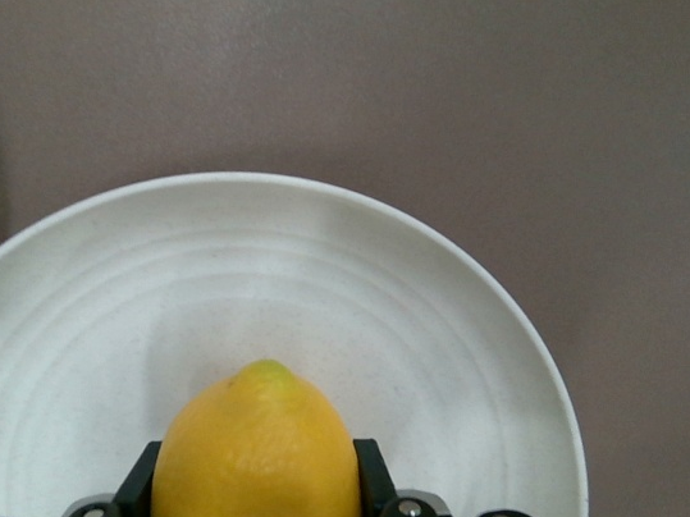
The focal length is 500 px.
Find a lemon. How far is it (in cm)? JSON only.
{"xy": [256, 489], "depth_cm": 11.8}
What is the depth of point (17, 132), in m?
0.163
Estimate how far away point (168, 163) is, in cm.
16.8
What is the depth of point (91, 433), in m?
0.168
